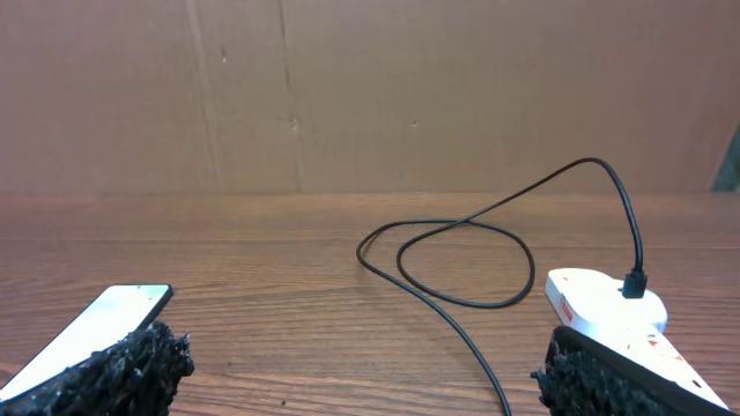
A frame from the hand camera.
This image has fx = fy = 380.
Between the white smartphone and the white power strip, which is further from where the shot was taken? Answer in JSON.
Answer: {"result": "white smartphone"}
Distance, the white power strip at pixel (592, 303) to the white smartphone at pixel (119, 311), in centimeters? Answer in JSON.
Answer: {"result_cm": 43.6}
